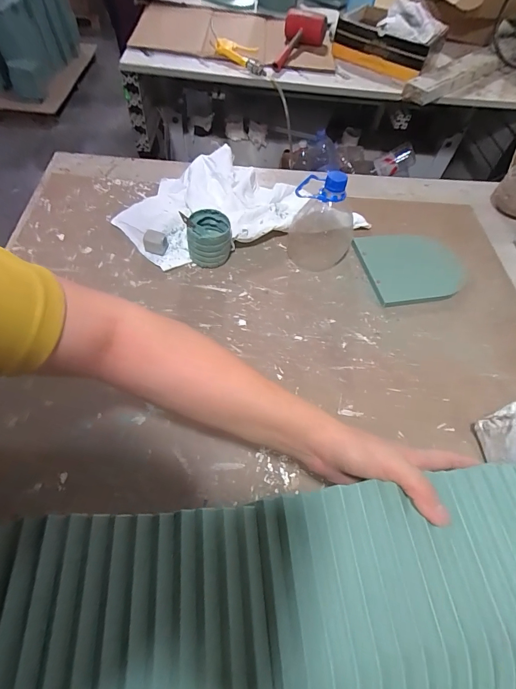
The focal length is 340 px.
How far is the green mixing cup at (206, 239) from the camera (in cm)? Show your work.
Opposite edges: (210, 209), (210, 269)
Physical size ≈ 9.4 cm
Size in the image = 269 − 209 = 60 px
Distance = focal length × physical size ÷ size in the image = 340 × 9.4 ÷ 60 = 53.3 cm
